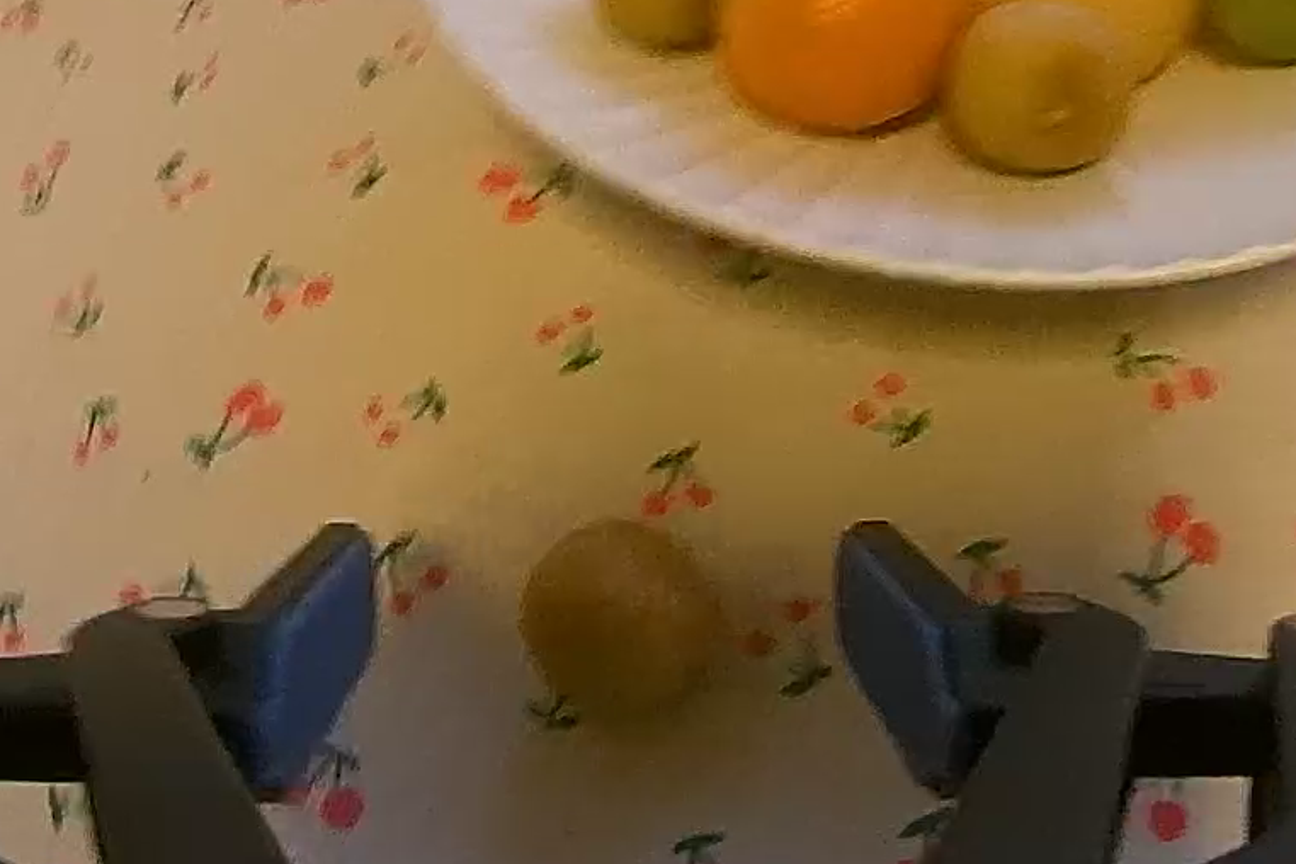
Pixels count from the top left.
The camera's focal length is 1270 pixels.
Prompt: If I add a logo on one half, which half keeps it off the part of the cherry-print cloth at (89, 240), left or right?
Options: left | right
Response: right

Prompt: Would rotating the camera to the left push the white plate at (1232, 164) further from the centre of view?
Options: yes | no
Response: yes

